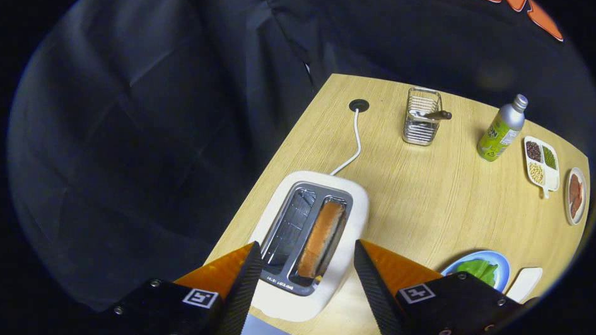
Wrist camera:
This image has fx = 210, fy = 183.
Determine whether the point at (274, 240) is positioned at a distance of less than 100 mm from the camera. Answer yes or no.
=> No
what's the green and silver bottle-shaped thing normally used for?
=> holding and dispensing its contents
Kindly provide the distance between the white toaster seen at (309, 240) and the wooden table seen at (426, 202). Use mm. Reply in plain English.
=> 267 mm
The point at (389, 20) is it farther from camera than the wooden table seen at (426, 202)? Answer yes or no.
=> Yes
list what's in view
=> A toaster with bread in it, a wire basket, a green and silver bottle, a divided white dish, a blue-rimmed plate with green leaves and another small plate on a wooden table, plus gripper fingers and black cloth.
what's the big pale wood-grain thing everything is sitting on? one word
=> table
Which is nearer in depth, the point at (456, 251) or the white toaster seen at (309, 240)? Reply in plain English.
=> Going with the white toaster seen at (309, 240).
